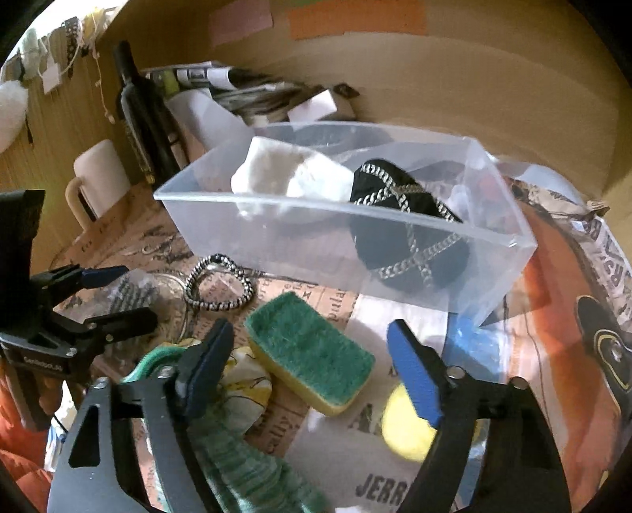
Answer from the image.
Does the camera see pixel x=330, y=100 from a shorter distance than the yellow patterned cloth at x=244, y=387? no
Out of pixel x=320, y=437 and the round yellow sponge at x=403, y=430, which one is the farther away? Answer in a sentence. Of pixel x=320, y=437 and the round yellow sponge at x=403, y=430, the more remote from the camera is pixel x=320, y=437.
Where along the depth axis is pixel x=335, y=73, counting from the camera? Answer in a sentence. Looking through the camera, pixel x=335, y=73 is about 28.5cm away.
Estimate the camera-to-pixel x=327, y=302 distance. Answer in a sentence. The camera sees pixel x=327, y=302 at a depth of 16.4cm.
